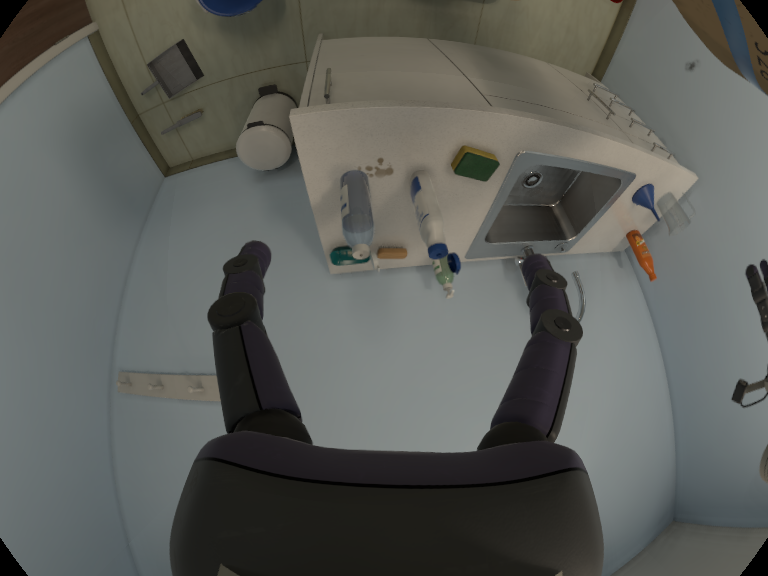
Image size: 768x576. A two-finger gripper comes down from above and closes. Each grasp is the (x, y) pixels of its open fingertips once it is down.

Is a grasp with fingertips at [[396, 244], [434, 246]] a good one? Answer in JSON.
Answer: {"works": false, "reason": "finger_hits_object"}

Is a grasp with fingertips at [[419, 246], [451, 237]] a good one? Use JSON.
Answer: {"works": true}

